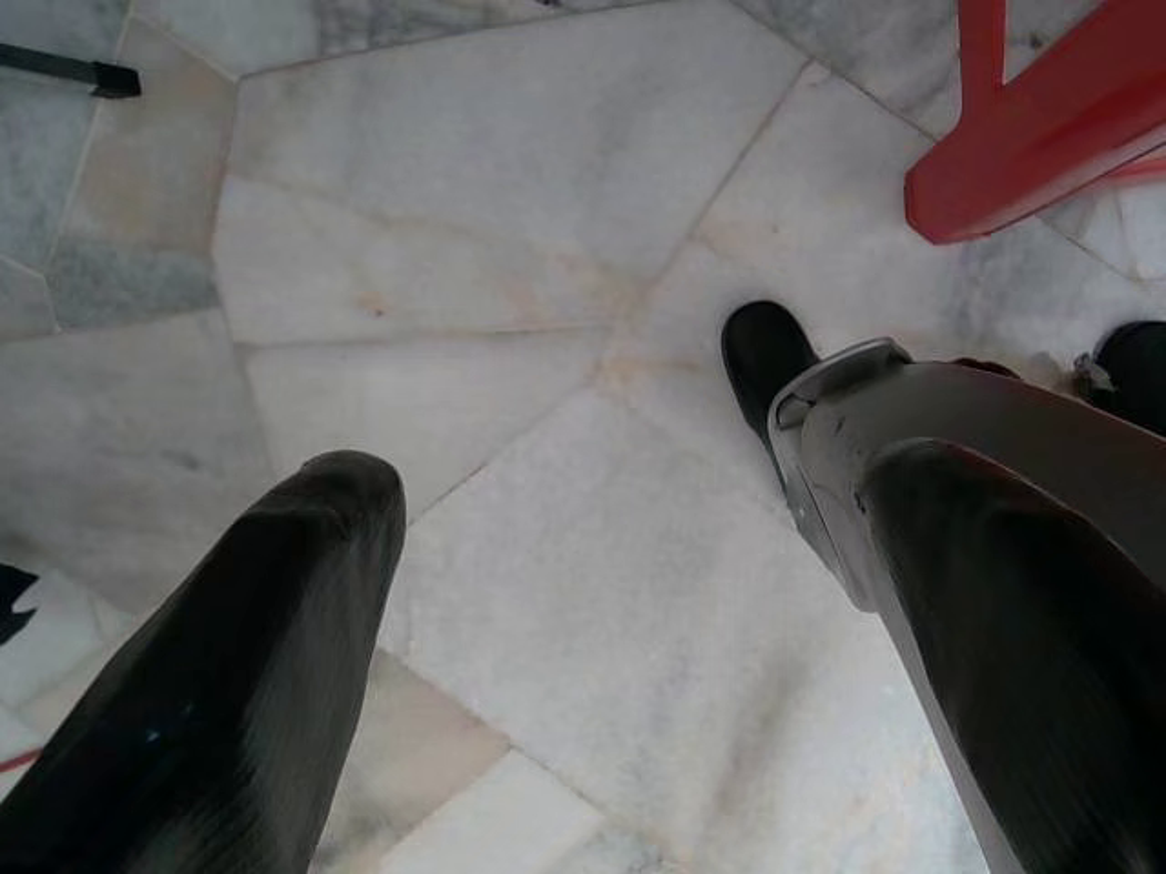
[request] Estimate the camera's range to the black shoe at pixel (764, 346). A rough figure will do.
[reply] Around 0.58 metres.
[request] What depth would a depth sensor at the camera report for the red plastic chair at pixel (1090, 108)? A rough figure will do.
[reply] Around 0.35 metres.
